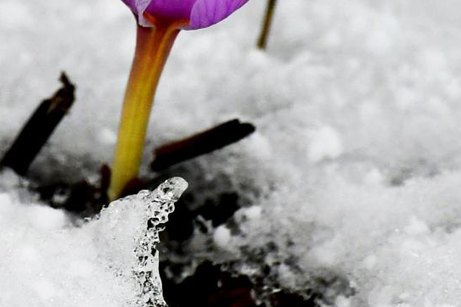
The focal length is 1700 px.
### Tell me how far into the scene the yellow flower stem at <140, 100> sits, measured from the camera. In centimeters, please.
30.8 cm

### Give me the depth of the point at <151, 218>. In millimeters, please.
305 mm

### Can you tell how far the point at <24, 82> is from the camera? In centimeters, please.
35.0 cm

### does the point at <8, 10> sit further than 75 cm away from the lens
No

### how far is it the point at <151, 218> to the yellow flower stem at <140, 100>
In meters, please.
0.021 m

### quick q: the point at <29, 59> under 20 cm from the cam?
No

